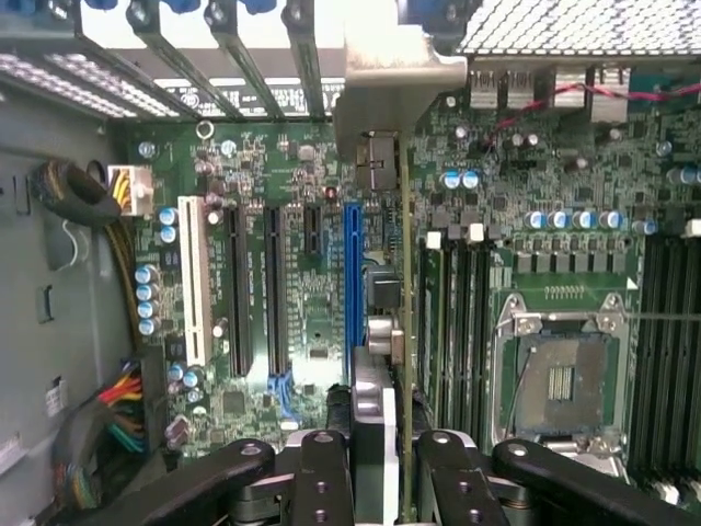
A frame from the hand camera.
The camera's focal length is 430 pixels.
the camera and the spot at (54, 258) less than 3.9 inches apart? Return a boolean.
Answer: false
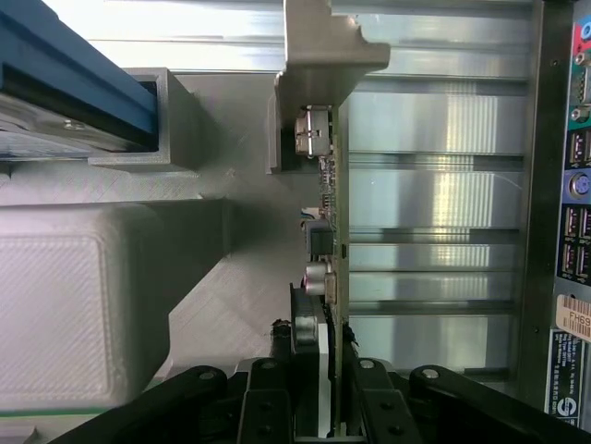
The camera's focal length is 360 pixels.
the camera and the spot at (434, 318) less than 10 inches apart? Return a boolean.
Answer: true
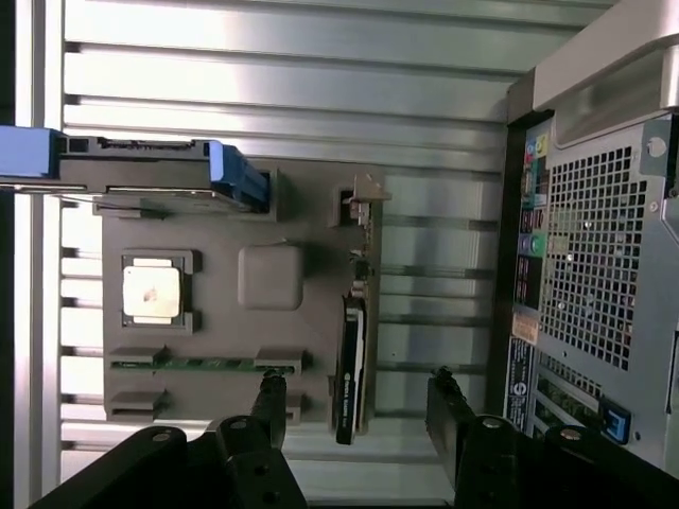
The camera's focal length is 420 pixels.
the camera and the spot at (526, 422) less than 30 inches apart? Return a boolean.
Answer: true
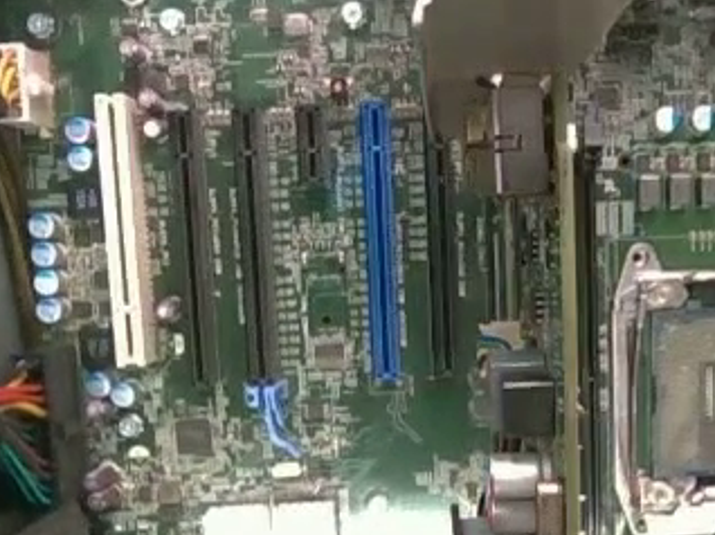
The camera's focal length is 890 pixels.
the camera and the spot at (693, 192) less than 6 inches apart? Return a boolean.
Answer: false
